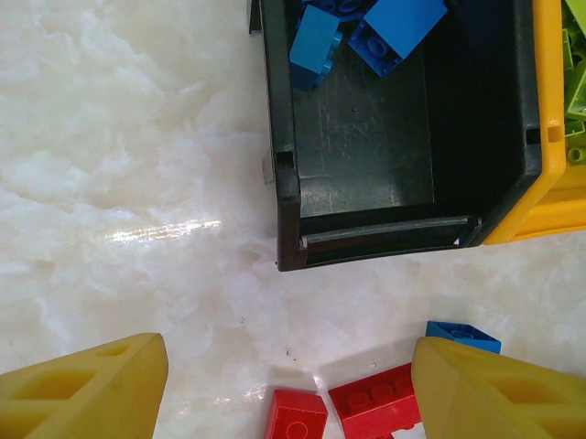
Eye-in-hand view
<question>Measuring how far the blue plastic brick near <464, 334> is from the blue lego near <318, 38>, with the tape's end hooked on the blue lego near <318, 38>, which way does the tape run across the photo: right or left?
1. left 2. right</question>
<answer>2</answer>
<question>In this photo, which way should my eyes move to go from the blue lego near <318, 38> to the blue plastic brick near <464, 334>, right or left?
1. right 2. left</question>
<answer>1</answer>
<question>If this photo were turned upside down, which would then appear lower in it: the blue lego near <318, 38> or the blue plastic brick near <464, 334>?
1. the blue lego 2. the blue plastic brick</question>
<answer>1</answer>
